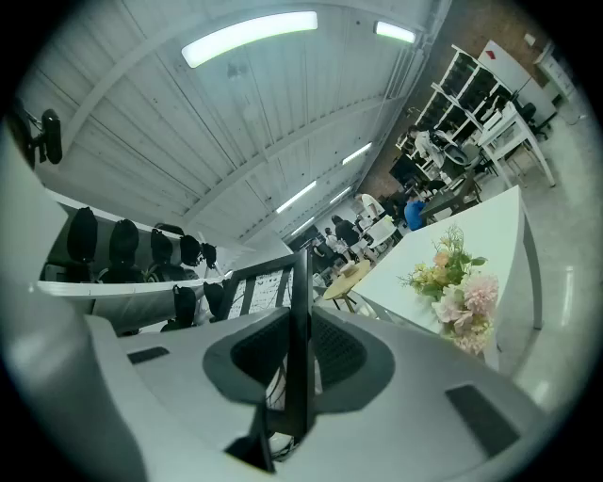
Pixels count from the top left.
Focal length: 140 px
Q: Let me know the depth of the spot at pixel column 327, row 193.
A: about 17 ft
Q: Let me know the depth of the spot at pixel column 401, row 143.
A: about 10 ft
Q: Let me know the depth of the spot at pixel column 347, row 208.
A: about 18 ft
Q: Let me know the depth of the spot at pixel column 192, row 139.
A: about 4 ft
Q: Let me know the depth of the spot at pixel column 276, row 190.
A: about 11 ft
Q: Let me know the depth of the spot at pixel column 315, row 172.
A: about 12 ft
